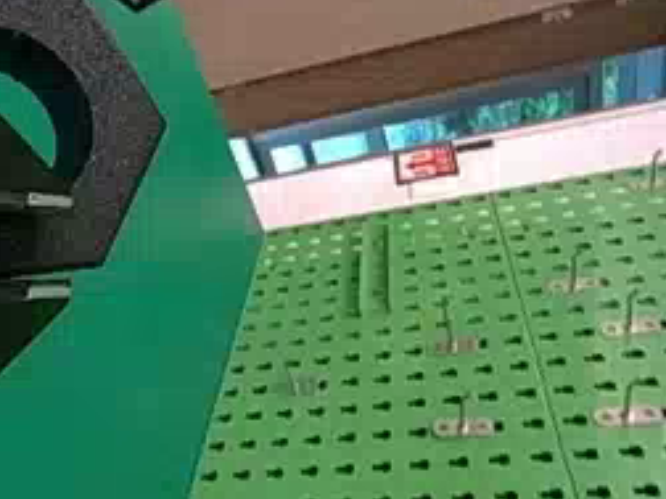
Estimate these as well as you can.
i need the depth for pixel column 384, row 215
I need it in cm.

123.6 cm

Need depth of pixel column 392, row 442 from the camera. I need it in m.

0.780 m

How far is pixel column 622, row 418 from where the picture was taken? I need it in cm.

73.0 cm

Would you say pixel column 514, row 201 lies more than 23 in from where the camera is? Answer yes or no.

Yes

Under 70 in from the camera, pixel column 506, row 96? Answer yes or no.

No

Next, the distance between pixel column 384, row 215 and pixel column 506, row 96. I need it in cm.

260.4 cm

